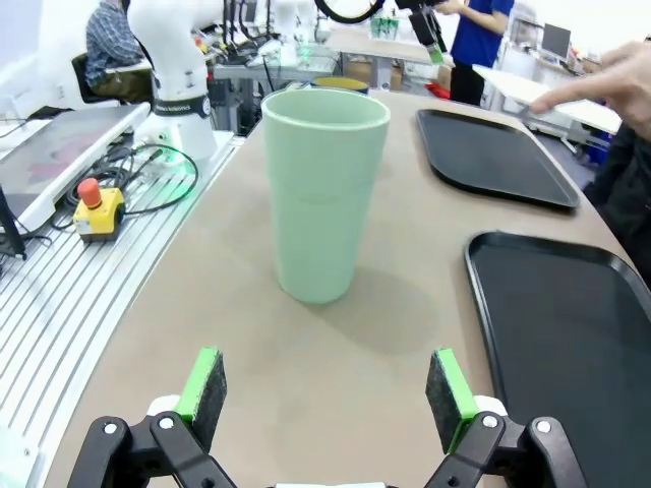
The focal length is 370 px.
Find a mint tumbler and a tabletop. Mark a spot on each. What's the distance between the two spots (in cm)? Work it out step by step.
Mint tumbler: pixel (323, 194), depth ≈ 23.8 cm
Tabletop: pixel (255, 347), depth ≈ 27.9 cm
Difference across the image ≈ 12.4 cm
Depth difference = 27.9 − 23.8 = 4.1 cm
Straight-line distance = √(difference across the image² + depth difference²) = √(12.4² + 4.1²) = 13.1 cm
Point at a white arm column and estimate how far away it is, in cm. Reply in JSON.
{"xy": [171, 52], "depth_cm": 60.0}
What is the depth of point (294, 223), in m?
0.262
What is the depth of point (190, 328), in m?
0.286
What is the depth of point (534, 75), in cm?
323.6
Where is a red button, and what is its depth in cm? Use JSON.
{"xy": [97, 216], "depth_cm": 52.7}
